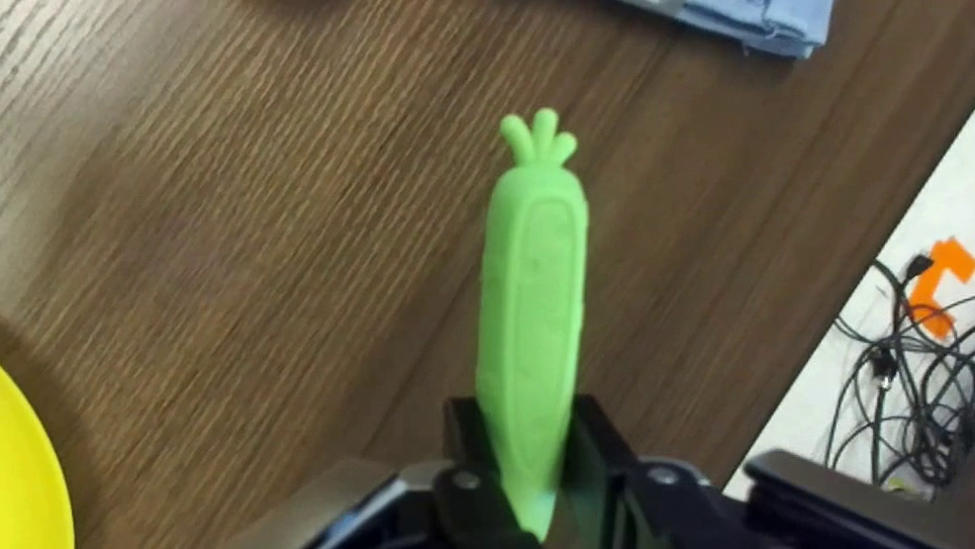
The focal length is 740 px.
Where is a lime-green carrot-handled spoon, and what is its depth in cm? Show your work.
Location: (535, 234)
Opposite edges: (479, 319), (580, 326)
Size in the image = sqrt((580 - 479)**2 + (326 - 319)**2) = 101 px
Real size ~ 2.1 cm
Depth = focal length * real size / size in the image = 740 * 2.1 / 101 = 15.4 cm
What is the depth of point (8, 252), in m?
0.227
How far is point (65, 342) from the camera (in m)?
0.237
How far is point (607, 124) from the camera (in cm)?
27.5
